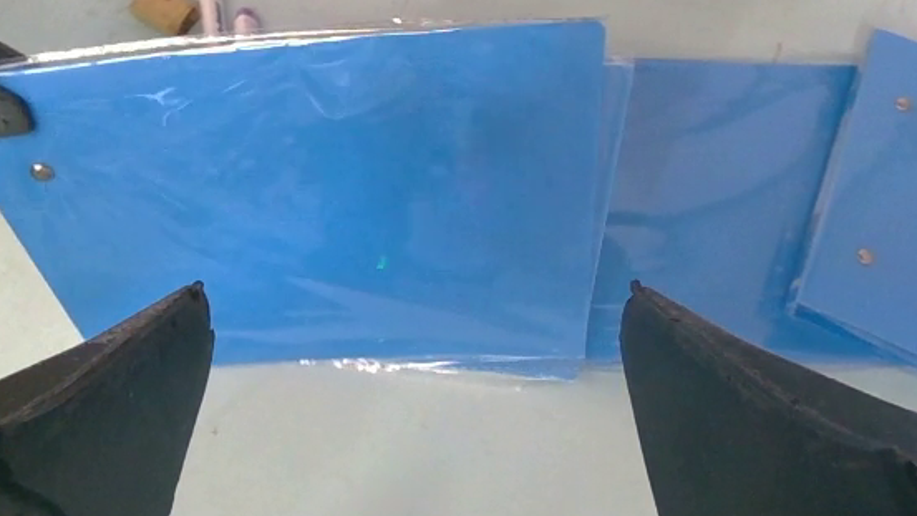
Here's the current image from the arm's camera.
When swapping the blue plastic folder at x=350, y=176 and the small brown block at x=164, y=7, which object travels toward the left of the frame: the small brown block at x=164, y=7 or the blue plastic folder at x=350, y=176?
the blue plastic folder

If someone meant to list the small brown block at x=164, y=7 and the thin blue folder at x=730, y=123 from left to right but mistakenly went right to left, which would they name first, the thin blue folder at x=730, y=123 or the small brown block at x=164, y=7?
the thin blue folder

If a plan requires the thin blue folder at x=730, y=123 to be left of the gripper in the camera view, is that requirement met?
no

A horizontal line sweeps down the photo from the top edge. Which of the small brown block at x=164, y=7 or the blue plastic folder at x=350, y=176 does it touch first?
the small brown block

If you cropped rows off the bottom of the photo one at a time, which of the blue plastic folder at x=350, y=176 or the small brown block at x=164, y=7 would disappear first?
the blue plastic folder

